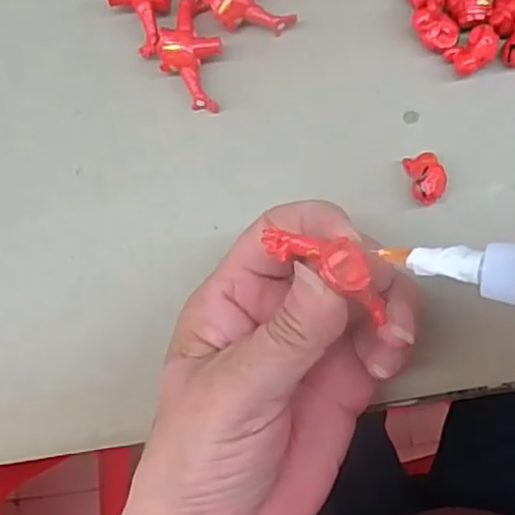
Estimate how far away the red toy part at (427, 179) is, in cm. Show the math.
Edge pixels: (418, 154), (434, 203)
Physical size: about 2.1 cm
Size in the image = sqrt((434 - 418)^2 + (203 - 154)^2) = 52 px
Focal length: about 650 px
Distance from the camera = focal length * physical size / size in the image = 650 * 2.1 / 52 = 26.2 cm
